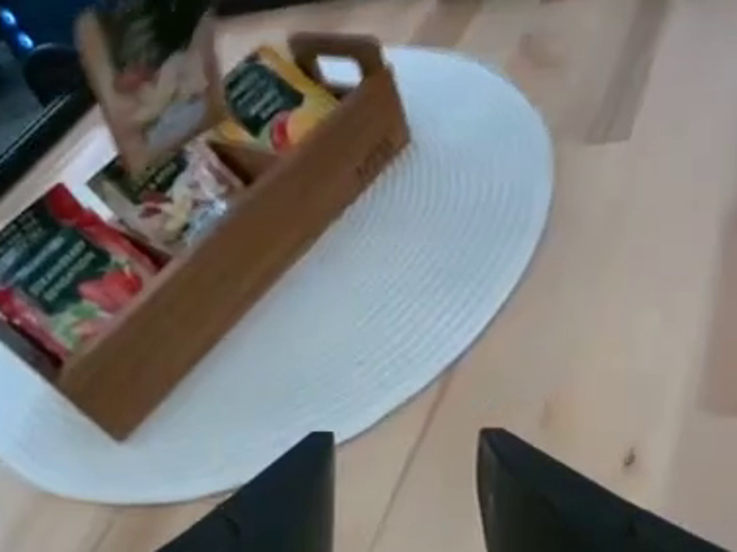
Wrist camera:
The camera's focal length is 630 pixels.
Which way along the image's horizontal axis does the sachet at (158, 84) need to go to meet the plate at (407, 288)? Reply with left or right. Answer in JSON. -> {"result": "right"}
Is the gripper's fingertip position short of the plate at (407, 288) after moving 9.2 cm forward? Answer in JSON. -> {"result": true}
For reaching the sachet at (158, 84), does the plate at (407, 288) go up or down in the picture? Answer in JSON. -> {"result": "up"}
